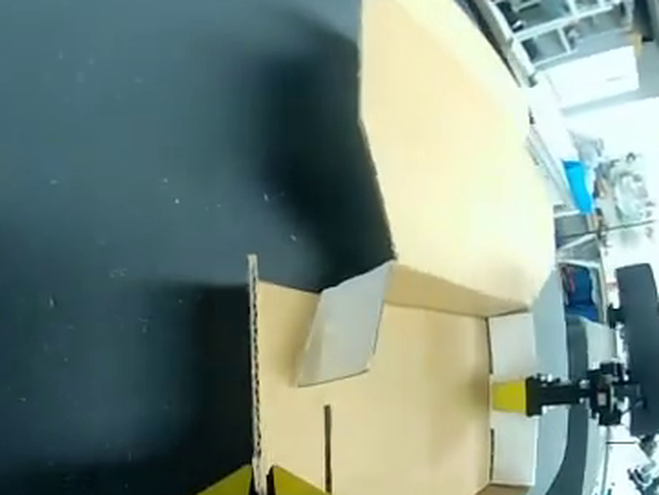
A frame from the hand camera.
Please compare the point at (519, 453) and the floor seen at (26, 212) and say which is nearer to the camera.
Answer:
The floor seen at (26, 212)
Please compare the point at (106, 201) and the point at (375, 404) and say which is nearer to the camera.
Answer:
The point at (106, 201)
Please compare the point at (453, 229) and the point at (192, 157) and say which is nearer to the camera.
Answer:
The point at (192, 157)
Let me know the depth of the point at (229, 220).
Answer:
13.9 cm
The point at (294, 397) is how far from the camera?
Answer:
13.9 cm
Estimate, in the real 3D scene, the distance from the floor seen at (26, 212) to the point at (453, 229).
Answer:
16.9 cm
